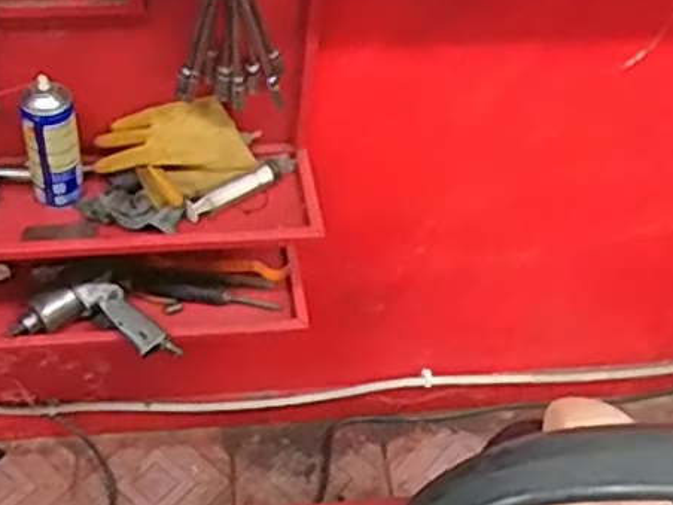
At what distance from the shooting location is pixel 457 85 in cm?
120.5

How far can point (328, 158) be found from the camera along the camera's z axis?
122.7cm

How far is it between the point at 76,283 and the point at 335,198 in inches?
15.02

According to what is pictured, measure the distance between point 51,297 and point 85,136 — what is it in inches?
8.86

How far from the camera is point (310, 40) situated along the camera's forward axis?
3.482 feet

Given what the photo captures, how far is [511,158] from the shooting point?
4.371ft

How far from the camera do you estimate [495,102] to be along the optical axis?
1241 mm

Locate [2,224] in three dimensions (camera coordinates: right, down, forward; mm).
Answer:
(-410, -35, 1072)

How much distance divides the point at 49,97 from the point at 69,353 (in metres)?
0.59

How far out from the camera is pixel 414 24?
3.596ft

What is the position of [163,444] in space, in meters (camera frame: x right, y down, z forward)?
(-0.321, 0.355, 1.635)

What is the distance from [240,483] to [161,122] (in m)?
0.80

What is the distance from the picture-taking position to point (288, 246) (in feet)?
4.35

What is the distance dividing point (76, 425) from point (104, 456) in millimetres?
79

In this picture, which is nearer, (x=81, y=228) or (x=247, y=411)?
(x=81, y=228)

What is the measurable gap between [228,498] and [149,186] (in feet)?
2.48

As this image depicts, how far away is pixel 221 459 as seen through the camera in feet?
5.44

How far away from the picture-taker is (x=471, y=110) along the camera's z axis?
124.4cm

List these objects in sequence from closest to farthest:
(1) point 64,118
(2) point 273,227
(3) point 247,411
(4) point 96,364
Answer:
(1) point 64,118, (2) point 273,227, (4) point 96,364, (3) point 247,411

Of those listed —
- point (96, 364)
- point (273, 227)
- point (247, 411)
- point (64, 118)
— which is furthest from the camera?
point (247, 411)

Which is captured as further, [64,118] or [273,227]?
[273,227]

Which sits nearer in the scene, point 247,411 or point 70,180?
point 70,180

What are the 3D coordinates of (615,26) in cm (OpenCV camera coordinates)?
(34.7, -28.4, 118.7)
